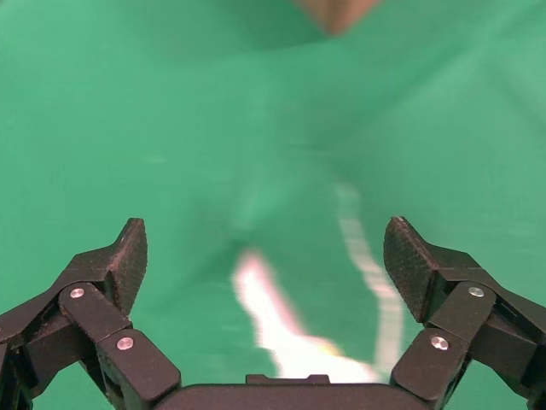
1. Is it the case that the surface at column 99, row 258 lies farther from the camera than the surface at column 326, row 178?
No
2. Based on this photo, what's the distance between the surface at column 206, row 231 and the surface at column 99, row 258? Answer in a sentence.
The direct distance between the surface at column 206, row 231 and the surface at column 99, row 258 works out to 12.0 centimeters.
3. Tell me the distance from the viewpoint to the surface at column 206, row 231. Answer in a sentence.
The camera depth at the surface at column 206, row 231 is 23.9 centimeters.
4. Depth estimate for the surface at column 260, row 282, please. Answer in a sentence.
The distance between the lens and the surface at column 260, row 282 is 23.4 centimeters.
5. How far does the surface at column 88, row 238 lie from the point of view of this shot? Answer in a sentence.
From the viewpoint of this photo, the surface at column 88, row 238 is 24.6 centimeters away.
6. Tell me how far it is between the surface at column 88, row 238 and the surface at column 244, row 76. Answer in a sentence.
The distance of the surface at column 88, row 238 from the surface at column 244, row 76 is about 15.3 centimeters.
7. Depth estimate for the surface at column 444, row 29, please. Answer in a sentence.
The camera's distance to the surface at column 444, row 29 comes out to 23.4 centimeters.
